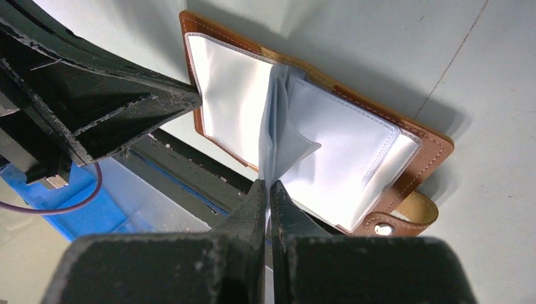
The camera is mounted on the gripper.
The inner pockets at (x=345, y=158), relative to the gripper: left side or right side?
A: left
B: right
B
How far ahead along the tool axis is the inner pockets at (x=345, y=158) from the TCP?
0.7cm.
